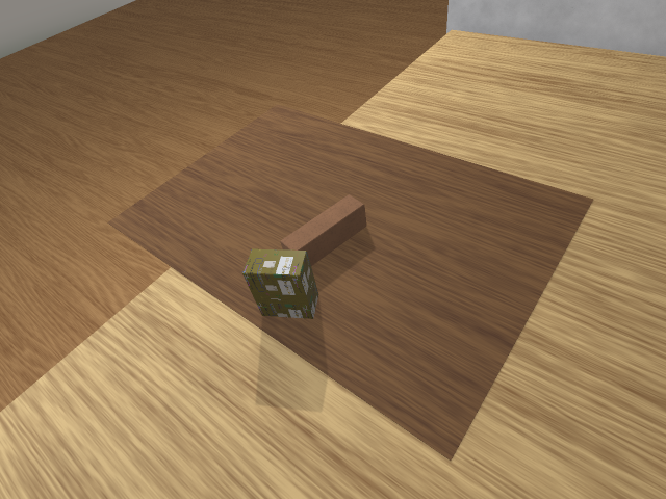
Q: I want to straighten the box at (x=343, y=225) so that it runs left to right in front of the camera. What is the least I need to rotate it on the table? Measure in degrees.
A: 40
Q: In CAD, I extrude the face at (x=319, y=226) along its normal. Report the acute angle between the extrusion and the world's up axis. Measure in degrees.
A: 1
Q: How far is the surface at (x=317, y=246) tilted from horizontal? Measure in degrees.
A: 90
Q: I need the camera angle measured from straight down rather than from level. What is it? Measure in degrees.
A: 43
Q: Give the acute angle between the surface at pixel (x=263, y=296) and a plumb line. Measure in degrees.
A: 0
